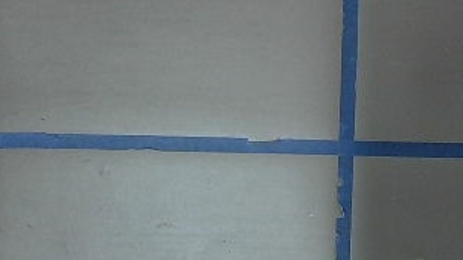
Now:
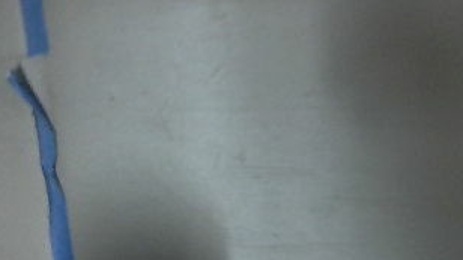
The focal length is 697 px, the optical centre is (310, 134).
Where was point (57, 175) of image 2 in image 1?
out of view
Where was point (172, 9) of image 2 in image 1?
[73, 168]
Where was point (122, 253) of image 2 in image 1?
out of view
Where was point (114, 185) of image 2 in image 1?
out of view
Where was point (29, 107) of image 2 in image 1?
out of view
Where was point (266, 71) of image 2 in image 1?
[134, 209]
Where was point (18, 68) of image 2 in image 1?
out of view
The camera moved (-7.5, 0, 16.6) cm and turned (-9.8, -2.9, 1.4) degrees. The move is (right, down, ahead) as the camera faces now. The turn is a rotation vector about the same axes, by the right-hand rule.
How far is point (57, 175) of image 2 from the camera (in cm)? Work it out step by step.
In image 1: out of view, so can't triangulate
Estimated depth ≈ 32.6 cm
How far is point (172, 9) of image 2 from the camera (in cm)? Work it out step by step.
In image 1: (73, 168)
Lens distortion: small
Corrected for the turn = (73, 168) rotated by (9.8, 2.9, -1.4) degrees = (110, 54)
Shift in x = 110 - 172 = -62 px
Pixels from centre = 110 - 310 = -200 px
Depth = (focal length · move right - pixels from centre · move ahead) / shift = (697 · (-7.5) - (-200) · 16.6) / (-62) = (-5227.5 - (-3320)) / (-62) = -1907.5 / (-62) = 30.8 cm
